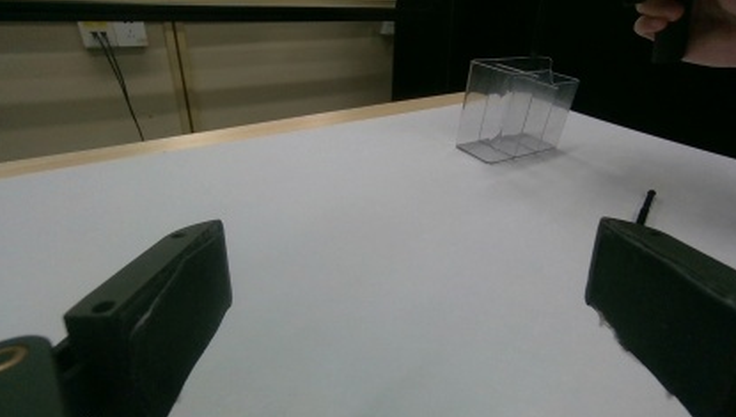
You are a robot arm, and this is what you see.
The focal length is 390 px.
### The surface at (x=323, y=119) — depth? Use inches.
23.0 in

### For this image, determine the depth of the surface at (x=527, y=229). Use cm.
32.3 cm

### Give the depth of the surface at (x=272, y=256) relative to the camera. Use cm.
27.0 cm

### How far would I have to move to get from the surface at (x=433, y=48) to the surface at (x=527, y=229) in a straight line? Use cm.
118.0 cm

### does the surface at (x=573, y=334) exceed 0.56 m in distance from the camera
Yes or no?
No

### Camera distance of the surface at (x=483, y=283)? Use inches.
10.3 in

